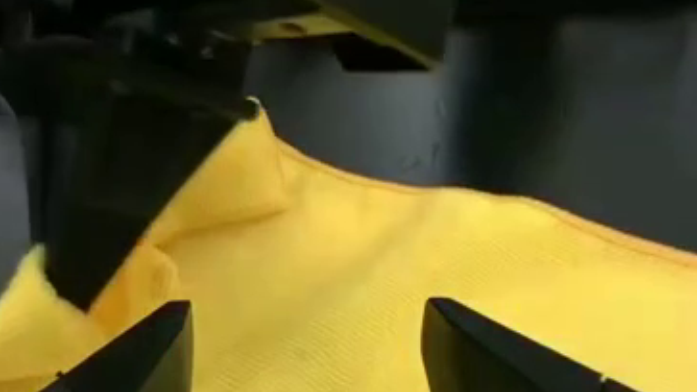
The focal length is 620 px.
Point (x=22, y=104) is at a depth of 16.2 centimetres.
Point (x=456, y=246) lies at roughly 25.1 centimetres from the camera.
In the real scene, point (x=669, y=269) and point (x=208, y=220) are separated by 17.3 centimetres, point to point.
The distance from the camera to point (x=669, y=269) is 23.6 centimetres.
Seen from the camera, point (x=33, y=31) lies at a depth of 15.1 centimetres.
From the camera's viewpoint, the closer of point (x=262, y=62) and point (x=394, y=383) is point (x=394, y=383).
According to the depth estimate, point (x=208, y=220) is 26.1 centimetres from the camera.
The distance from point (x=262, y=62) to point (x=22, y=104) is 24.3 centimetres.
